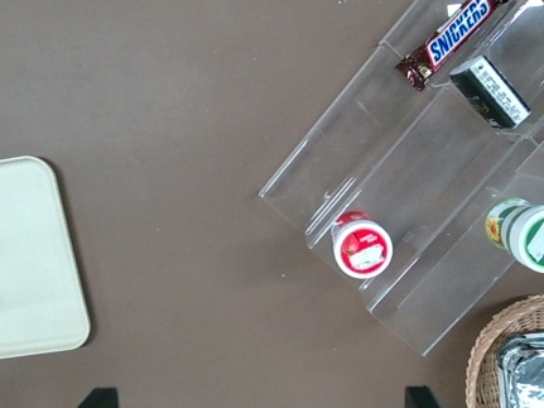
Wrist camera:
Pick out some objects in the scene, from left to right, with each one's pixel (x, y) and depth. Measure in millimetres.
- white red container: [362, 249]; 409 mm
- small black box: [486, 90]; 427 mm

